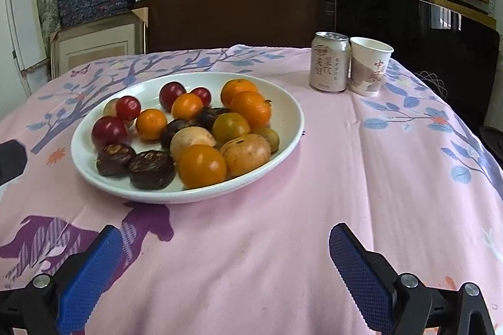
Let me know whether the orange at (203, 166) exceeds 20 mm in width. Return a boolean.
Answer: true
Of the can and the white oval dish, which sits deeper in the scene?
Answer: can
